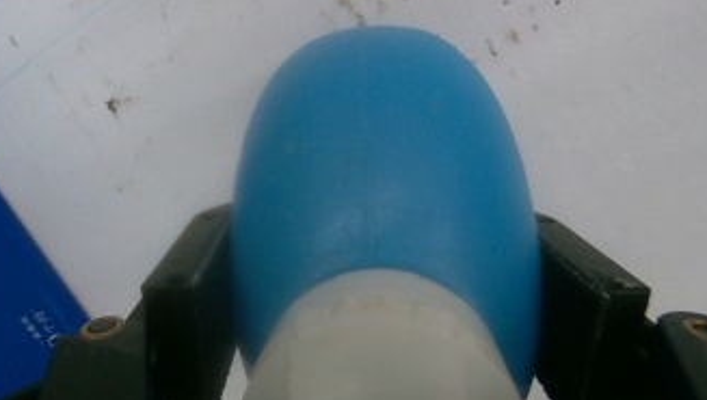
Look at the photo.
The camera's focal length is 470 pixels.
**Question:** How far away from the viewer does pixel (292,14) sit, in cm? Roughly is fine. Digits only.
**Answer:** 22

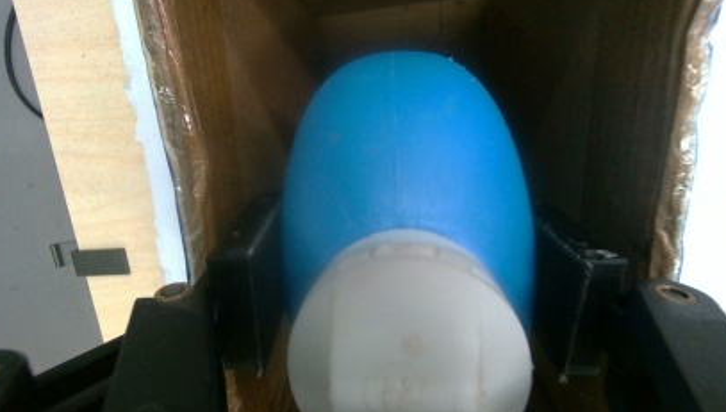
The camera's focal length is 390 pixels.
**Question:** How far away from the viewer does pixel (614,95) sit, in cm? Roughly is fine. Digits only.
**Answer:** 9

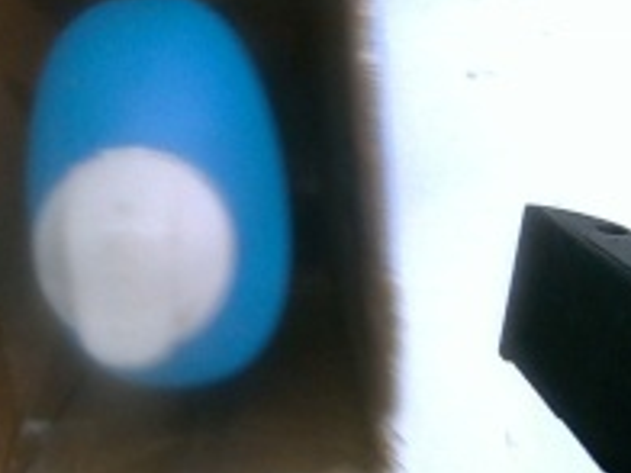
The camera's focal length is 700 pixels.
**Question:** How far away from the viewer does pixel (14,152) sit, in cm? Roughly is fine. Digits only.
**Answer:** 18

